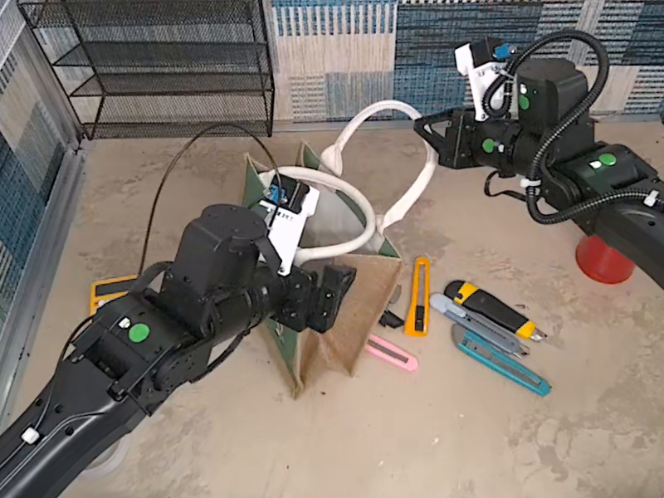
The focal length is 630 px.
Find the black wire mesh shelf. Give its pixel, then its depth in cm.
(139, 41), 111.4 cm
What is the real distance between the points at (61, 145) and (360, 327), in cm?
76.0
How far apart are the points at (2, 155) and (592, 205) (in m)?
0.92
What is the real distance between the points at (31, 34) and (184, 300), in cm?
58.5
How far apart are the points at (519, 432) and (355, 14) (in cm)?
70.7
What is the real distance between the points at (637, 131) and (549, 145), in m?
0.74
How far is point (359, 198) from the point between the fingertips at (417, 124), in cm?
12.0
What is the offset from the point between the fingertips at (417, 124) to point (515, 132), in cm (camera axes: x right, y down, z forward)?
9.2, 2.0, -11.8
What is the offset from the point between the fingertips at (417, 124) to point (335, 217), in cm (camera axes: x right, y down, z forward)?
-10.5, 12.1, 7.0
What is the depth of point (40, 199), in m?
1.16
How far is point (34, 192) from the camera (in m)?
1.13
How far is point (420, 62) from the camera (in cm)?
117.0
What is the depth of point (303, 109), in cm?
124.4
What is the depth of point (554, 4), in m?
1.08
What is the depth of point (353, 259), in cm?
75.2
